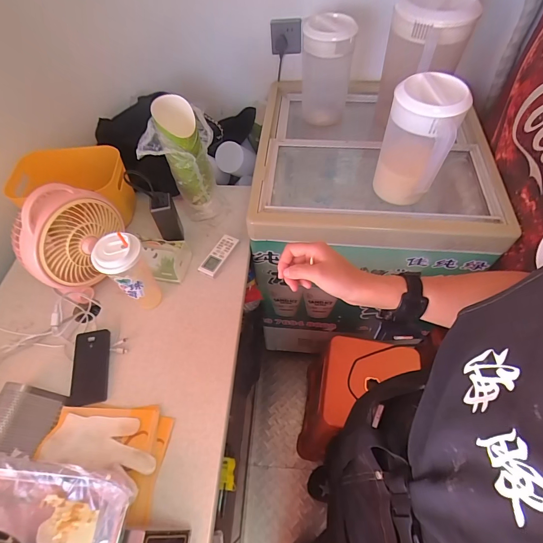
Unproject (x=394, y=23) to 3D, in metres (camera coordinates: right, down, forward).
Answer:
(0.266, -0.537, 0.720)

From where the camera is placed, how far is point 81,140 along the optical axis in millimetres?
1011

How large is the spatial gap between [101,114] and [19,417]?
805 mm

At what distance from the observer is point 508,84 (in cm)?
96.7

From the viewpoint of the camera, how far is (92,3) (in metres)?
0.664

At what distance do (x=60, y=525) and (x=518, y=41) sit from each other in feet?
4.602

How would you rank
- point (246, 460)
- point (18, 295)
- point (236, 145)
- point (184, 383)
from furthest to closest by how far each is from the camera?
1. point (246, 460)
2. point (236, 145)
3. point (18, 295)
4. point (184, 383)

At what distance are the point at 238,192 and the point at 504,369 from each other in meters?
0.839

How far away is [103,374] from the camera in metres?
0.675

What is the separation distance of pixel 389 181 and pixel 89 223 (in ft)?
2.101

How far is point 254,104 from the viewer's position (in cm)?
108.9

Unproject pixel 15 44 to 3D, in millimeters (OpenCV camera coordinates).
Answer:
(-588, -520, 763)

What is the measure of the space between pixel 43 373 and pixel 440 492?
0.731 metres

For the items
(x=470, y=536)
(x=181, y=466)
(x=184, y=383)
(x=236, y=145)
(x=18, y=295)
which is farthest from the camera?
(x=236, y=145)

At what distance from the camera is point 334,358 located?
984mm

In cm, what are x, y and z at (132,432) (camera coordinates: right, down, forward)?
(-25.1, 29.0, 60.1)

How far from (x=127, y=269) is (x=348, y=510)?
20.54 inches

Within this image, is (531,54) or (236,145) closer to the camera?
(531,54)

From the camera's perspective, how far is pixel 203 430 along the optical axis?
2.013 feet

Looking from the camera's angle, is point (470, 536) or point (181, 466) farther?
point (181, 466)

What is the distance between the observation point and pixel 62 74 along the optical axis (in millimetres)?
835

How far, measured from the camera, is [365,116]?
3.299 ft
